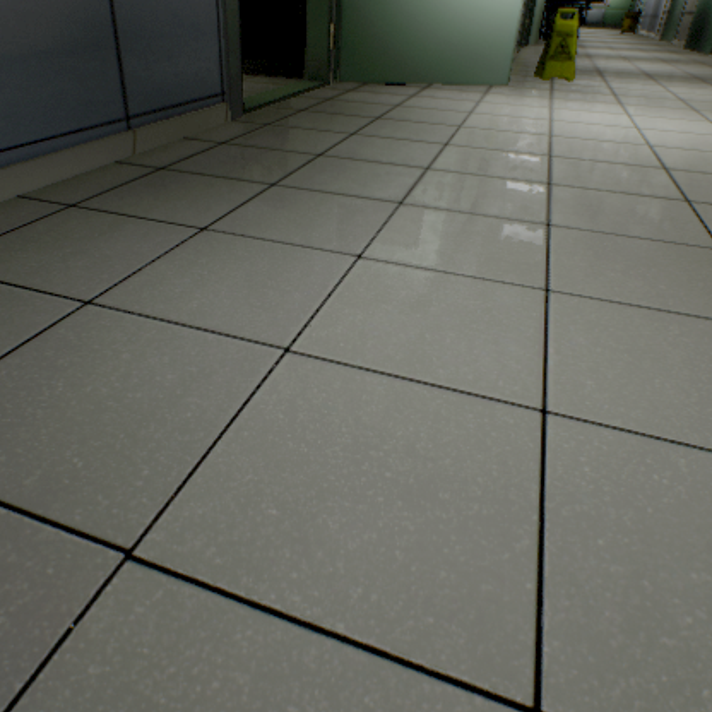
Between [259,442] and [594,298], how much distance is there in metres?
0.93

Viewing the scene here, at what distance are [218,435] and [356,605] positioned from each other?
13.9 inches

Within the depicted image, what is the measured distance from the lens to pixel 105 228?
5.22ft

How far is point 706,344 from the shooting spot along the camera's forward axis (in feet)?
4.04

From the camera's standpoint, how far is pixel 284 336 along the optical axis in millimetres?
1162

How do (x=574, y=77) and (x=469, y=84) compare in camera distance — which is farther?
(x=574, y=77)

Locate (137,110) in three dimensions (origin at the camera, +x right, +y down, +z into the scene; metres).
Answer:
(-0.96, -1.08, 2.26)

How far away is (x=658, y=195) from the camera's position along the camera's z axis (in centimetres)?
213

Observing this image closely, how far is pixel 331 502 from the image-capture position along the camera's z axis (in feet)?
2.67

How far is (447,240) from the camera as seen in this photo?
64.9 inches

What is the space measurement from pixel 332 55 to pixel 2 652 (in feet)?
14.9

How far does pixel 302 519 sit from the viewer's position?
31.0 inches

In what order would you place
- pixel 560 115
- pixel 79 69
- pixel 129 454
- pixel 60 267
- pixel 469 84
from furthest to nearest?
pixel 469 84
pixel 560 115
pixel 79 69
pixel 60 267
pixel 129 454

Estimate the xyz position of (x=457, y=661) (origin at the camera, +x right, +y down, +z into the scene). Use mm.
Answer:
(109, 329, 651)

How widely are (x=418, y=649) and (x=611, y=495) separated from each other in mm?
390

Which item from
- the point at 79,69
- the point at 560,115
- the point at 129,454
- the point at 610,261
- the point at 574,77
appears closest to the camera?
the point at 129,454

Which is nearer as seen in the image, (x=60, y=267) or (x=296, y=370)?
(x=296, y=370)

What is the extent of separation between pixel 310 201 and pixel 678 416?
1310 millimetres

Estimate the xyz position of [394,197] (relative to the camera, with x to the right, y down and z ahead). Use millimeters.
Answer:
(138, -587, 1960)

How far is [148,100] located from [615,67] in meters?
6.37

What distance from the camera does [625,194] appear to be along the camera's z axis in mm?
2129

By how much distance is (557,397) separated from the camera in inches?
41.2

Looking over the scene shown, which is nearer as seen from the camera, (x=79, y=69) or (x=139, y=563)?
(x=139, y=563)
